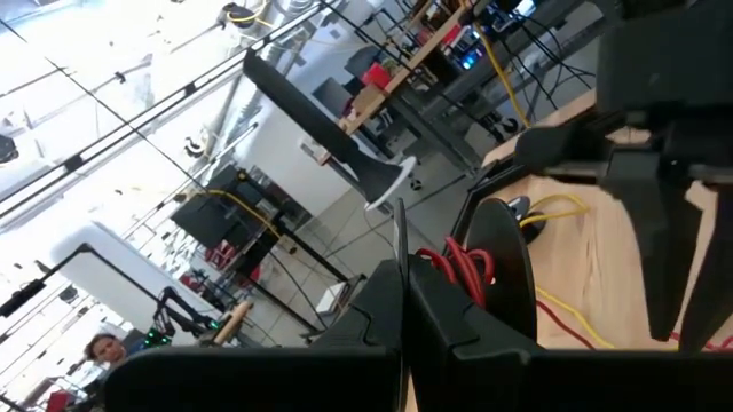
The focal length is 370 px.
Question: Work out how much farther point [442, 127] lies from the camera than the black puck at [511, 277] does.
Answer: about 2.45 m

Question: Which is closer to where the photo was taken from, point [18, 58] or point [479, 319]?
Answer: point [479, 319]

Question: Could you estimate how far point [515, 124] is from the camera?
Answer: about 2.75 m

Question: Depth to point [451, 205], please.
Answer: about 2.89 m

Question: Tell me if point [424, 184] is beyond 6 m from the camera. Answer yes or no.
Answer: no

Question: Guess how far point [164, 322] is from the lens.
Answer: about 2.50 m

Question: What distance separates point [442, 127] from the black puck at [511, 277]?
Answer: about 2.56 m

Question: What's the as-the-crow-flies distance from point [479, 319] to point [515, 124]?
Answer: about 2.97 m

